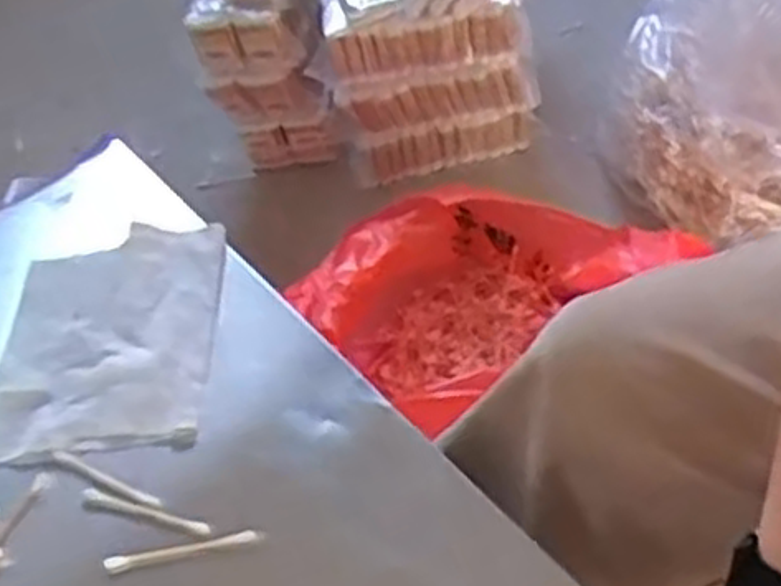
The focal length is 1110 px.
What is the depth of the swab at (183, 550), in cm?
52.2
